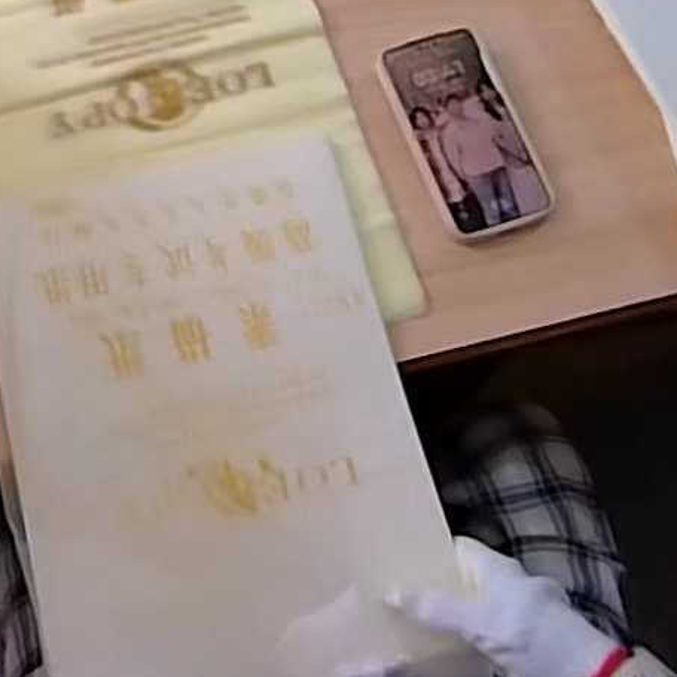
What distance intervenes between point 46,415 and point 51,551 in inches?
3.54

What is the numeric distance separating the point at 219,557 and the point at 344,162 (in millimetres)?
302

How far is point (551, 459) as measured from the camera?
0.763 metres

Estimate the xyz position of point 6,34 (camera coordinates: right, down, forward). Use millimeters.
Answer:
(-249, -227, 707)

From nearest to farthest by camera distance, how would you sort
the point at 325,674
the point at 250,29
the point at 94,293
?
the point at 325,674
the point at 94,293
the point at 250,29

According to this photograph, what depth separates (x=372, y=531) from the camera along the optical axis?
1.992 ft

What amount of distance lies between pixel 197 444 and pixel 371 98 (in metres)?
0.292

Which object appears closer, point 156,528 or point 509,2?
point 156,528

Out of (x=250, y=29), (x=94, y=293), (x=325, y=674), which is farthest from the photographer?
(x=250, y=29)

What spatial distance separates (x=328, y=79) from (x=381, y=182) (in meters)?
0.092

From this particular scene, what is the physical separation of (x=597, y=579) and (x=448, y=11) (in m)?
0.438

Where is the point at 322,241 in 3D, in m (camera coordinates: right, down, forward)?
(-0.012, -0.068, 0.672)

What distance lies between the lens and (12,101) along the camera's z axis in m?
0.690

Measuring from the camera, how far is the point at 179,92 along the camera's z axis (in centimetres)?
70.7

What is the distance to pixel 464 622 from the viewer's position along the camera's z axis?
0.557 meters

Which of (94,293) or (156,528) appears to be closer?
(156,528)

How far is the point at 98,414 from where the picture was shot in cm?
61.1

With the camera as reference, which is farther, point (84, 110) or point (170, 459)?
point (84, 110)

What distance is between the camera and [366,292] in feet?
2.183

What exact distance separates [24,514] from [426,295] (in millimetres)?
311

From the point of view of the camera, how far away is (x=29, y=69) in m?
0.699

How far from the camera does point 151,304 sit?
64.4 centimetres

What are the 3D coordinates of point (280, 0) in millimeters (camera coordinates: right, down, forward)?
(-45, -259, 740)
